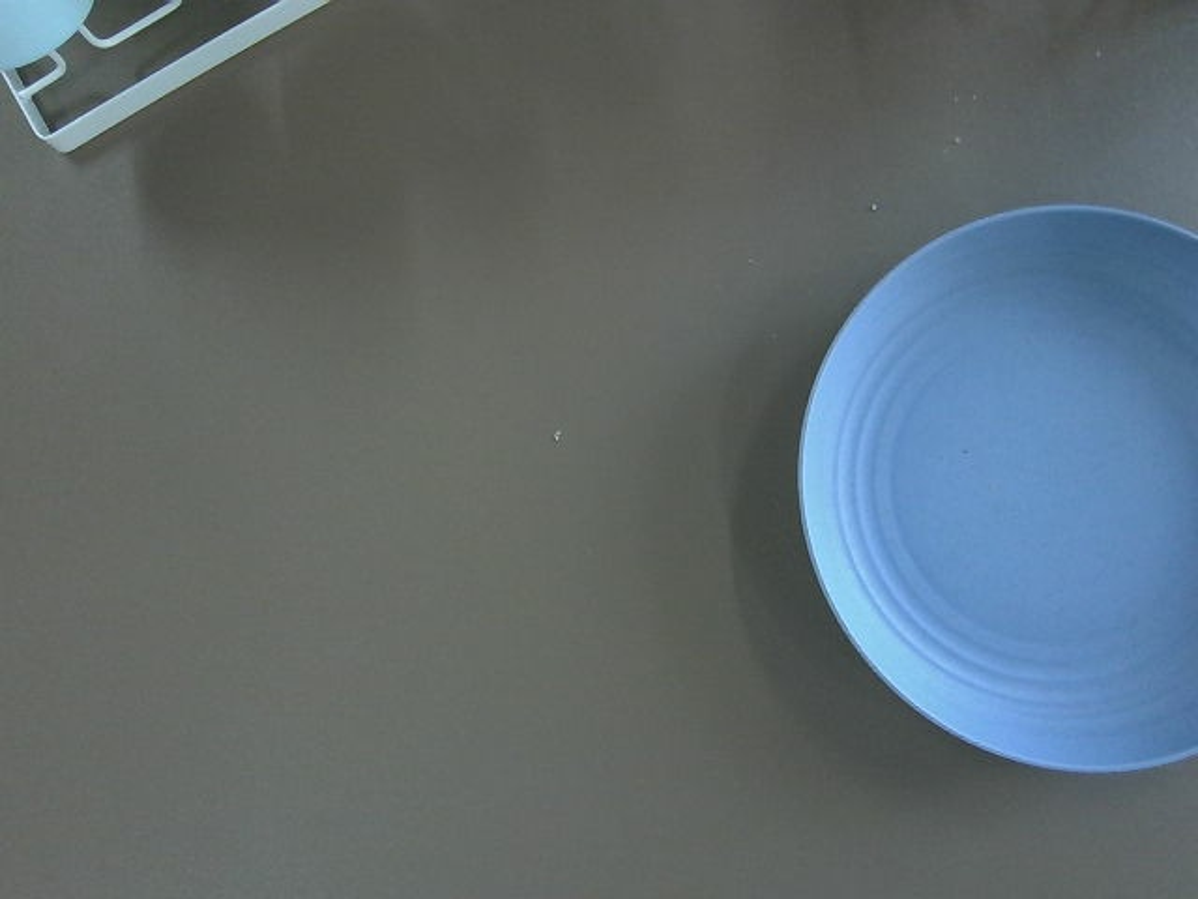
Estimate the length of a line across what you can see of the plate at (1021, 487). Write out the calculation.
True size ≈ 21.5 cm
Opposite edges: (997, 216), (997, 753)
Apparent size = 753 − 216 = 537 px
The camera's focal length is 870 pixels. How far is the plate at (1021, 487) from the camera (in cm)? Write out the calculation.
Distance from the camera = focal length × true size / apparent size = 870 × 21.5 / 537 = 34.8 cm
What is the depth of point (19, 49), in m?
0.299
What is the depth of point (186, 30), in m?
0.392
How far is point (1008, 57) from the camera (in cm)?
39.2
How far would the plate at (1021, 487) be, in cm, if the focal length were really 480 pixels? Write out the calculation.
Distance from the camera = focal length × true size / apparent size = 480 × 21.5 / 537 = 19.2 cm
